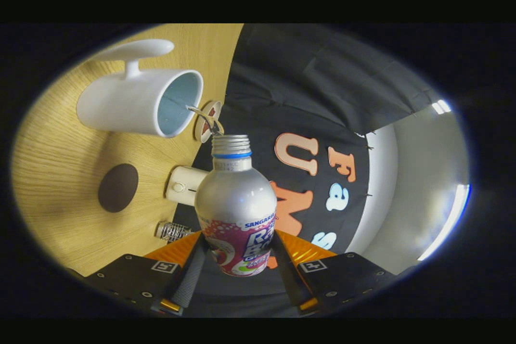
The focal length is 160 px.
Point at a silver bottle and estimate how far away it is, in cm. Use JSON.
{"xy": [236, 195], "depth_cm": 9.9}
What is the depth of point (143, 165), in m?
0.228
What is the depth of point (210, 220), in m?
0.105
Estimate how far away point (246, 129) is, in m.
0.690
